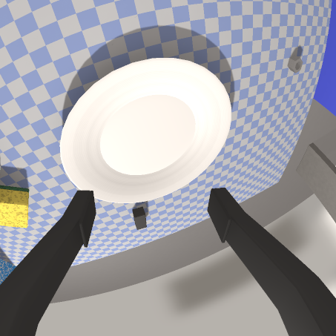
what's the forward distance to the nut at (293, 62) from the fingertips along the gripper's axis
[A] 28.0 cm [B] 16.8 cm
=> [B]
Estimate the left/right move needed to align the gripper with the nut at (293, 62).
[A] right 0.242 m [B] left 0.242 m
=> [A]
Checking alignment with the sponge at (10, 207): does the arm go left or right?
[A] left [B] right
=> [A]
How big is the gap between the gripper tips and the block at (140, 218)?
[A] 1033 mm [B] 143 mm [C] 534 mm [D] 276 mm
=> [D]
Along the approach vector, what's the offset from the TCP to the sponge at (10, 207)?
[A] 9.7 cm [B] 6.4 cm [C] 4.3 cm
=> [A]
